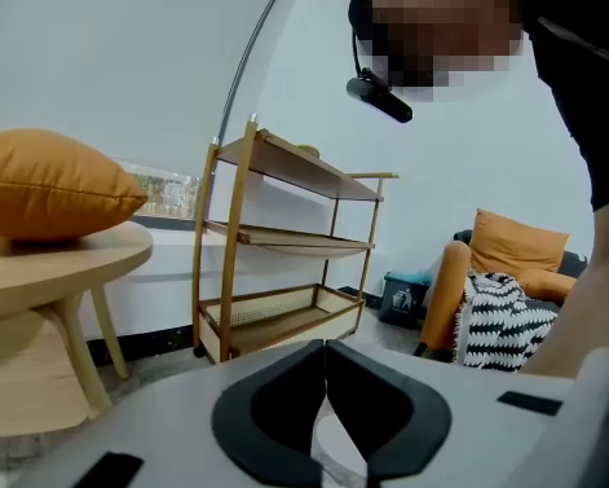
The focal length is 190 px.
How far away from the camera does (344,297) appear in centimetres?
94.5

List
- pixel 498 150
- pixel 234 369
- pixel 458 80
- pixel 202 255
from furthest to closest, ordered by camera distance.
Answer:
1. pixel 458 80
2. pixel 498 150
3. pixel 202 255
4. pixel 234 369

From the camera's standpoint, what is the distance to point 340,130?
1.008 metres

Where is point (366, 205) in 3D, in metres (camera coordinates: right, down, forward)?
(0.443, -0.282, 1.343)

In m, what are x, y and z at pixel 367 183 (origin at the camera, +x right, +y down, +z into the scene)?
(0.432, -0.425, 1.272)

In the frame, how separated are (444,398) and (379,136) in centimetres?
166.1

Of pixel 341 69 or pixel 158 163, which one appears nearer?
pixel 158 163

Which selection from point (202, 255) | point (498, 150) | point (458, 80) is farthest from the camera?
point (458, 80)

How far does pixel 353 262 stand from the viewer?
1418mm

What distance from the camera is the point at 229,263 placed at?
403 mm

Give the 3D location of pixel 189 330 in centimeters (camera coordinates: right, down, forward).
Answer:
(-41.5, 30.5, 62.2)

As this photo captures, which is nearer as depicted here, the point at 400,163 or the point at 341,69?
the point at 341,69

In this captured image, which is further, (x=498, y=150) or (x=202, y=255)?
(x=498, y=150)

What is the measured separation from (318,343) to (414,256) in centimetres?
131.0

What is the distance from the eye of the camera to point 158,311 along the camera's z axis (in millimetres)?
536

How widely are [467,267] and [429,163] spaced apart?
2.998ft

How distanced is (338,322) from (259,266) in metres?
0.395

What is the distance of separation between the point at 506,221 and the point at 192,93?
156.1 centimetres

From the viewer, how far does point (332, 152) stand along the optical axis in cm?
100.3

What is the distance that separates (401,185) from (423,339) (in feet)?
3.417

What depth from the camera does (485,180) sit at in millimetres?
894

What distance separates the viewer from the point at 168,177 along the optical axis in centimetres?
67.1

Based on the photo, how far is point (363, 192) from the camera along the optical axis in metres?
0.713
